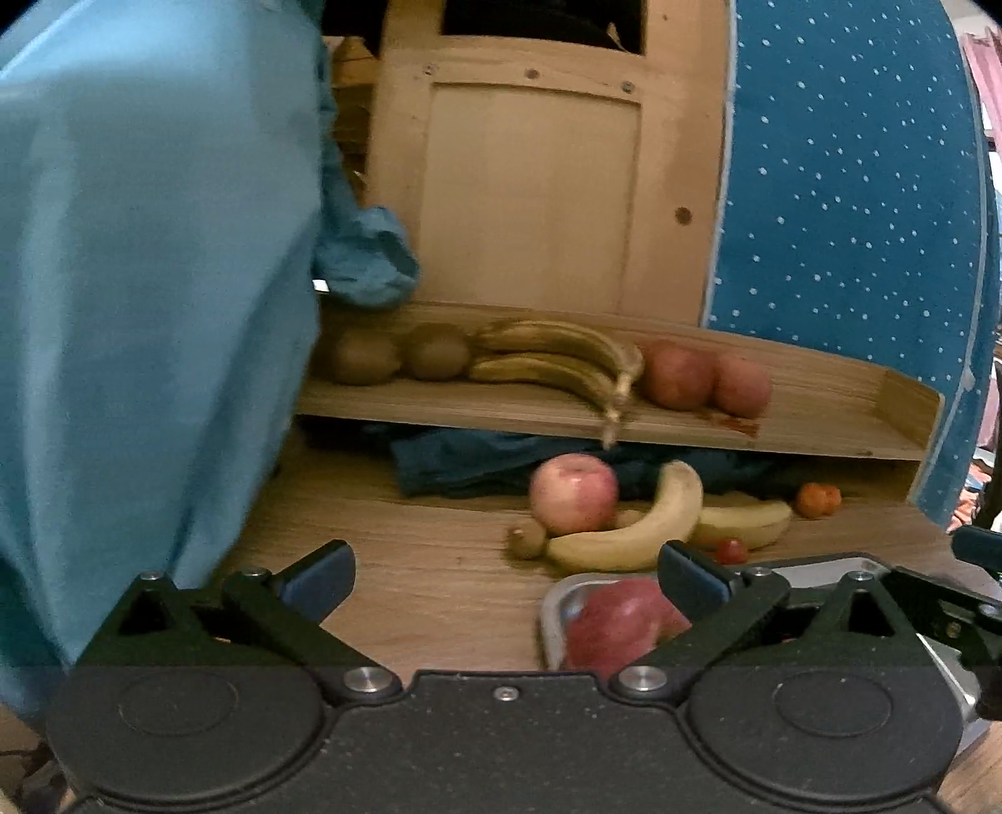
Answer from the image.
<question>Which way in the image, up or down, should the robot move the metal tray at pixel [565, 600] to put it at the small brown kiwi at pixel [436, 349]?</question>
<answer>up</answer>
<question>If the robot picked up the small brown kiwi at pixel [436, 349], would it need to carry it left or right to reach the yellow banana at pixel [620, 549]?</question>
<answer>right</answer>
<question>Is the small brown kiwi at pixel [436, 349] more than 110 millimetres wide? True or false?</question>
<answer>false</answer>
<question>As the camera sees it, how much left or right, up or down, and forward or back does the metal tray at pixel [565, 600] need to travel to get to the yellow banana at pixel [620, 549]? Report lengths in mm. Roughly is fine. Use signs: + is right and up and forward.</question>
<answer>38, 22, 28</answer>
